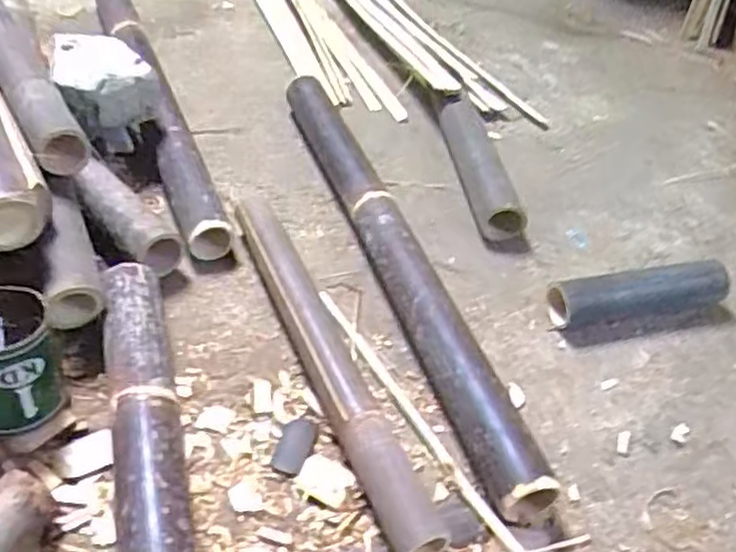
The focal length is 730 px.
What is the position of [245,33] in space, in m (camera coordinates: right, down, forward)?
(-0.235, -0.466, 1.398)

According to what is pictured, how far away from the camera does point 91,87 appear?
1.007 metres

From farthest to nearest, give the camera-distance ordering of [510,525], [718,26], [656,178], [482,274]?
[718,26] > [656,178] > [482,274] > [510,525]

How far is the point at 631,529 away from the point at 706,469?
0.121m

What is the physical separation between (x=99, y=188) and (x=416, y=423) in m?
0.506

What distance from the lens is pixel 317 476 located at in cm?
73.8

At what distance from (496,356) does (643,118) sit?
0.631m

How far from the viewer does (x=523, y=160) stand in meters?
1.158

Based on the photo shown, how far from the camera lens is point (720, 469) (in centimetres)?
79.0

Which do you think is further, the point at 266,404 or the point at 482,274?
the point at 482,274

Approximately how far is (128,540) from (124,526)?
0.058 ft

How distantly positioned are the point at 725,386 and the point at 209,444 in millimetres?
608

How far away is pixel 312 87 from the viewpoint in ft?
4.044

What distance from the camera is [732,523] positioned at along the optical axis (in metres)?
0.749

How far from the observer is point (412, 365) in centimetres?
87.9

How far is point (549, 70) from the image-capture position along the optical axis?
1393 millimetres

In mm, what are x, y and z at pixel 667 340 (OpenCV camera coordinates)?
(379, 82, 922)

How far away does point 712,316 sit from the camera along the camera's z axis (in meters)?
0.960

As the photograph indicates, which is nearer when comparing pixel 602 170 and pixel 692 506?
pixel 692 506

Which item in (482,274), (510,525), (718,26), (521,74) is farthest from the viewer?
(718,26)

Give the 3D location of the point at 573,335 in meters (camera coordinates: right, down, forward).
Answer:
(0.254, 0.074, 0.901)

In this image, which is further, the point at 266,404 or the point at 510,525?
the point at 266,404

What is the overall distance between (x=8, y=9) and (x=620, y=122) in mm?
1012
